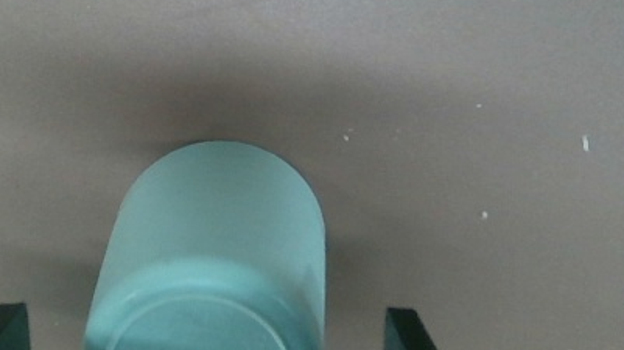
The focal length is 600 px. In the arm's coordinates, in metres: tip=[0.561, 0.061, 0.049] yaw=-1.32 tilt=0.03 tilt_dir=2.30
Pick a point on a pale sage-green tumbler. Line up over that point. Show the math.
Pale sage-green tumbler: pixel (206, 325)
Going straight down, the gripper lands at: (213, 322)
Error right in the picture ≈ 0.001 m
Error up in the picture ≈ 0.015 m
Picture right, in the arm's axes = (cos(yaw), sin(yaw)) = (cos(-1.32), sin(-1.32)) = (0.248, -0.969)
Picture up, in the arm's axes = (-sin(yaw), cos(yaw)) = (0.969, 0.248)
Move = error right × picture right + error up × picture up = 0.001 × (0.248, -0.969) + 0.015 × (0.969, 0.248) = (0.015, 0.003) m
Target = tip + move = (0.561, 0.061) + (0.015, 0.003) = (0.576, 0.064) m
Length of the move = √(0.015² + 0.003²) = 0.015 m
Already lined up (within 0.02 m)? 0.015 < 0.02, so yes
